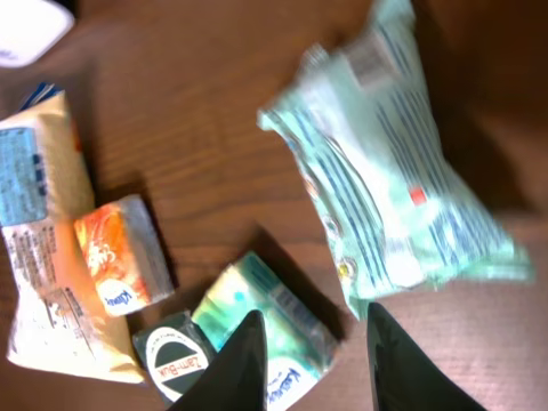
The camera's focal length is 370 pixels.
the depth move for the orange pack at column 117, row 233 to reach the pale green packet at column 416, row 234, relative to the camera, is closer
To place the orange pack at the pale green packet, the robot would have to move it horizontally to the right in the image.
